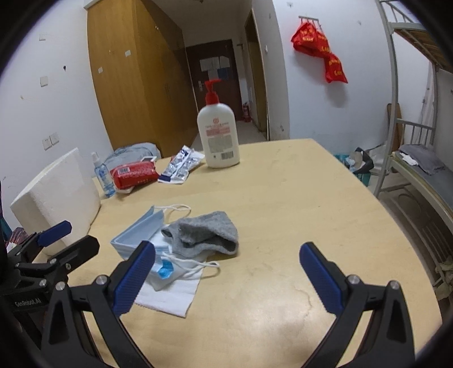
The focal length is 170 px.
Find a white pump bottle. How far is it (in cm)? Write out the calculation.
Location: (216, 120)
Edge pixels: (198, 128), (235, 120)
Span in pixels = √((235 - 198)² + (128 - 120)²) = 38 px
Actual span ≈ 8.0 cm
Depth = focal length · actual span / span in pixels = 170 · 8.0 / 38 = 35.8 cm
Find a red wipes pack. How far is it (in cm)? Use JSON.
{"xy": [129, 175], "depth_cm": 36.2}
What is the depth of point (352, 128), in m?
1.371
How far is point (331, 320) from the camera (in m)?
0.115
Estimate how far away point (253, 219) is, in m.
0.256
